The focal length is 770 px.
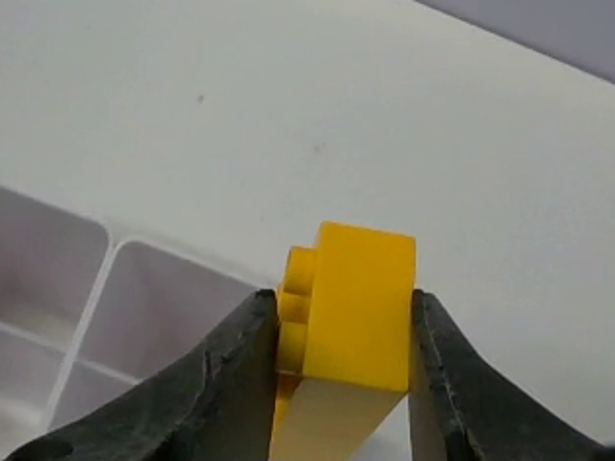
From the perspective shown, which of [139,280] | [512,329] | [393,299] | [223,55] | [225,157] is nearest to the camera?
[393,299]

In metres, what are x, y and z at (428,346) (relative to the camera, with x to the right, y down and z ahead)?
(0.018, 0.017, 0.112)

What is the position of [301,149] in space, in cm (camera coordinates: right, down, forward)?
(-0.3, -5.1, 48.5)

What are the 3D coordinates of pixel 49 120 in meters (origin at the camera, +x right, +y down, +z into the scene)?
(-0.157, -0.068, 0.482)

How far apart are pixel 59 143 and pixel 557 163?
1.033 feet

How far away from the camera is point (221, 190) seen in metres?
0.469

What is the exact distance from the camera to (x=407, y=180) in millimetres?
480

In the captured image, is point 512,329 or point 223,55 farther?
point 223,55

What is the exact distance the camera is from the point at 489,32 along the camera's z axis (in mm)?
535

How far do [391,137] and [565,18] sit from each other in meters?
0.142

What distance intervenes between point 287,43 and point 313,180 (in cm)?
10.6

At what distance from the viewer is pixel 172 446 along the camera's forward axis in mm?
78

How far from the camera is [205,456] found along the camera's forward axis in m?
0.083

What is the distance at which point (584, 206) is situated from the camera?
1.577 feet

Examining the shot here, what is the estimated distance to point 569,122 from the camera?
0.508 meters

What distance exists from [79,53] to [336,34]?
170 mm

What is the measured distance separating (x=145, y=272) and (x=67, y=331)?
0.120 metres

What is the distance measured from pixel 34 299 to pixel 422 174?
0.239 meters

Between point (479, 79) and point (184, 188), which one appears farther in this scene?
point (479, 79)

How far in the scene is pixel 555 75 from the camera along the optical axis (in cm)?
52.4

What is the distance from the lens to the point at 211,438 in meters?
0.086

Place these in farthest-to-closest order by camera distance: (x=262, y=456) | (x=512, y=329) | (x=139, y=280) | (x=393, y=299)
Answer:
(x=512, y=329) > (x=139, y=280) > (x=393, y=299) > (x=262, y=456)

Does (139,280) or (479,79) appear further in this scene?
(479,79)
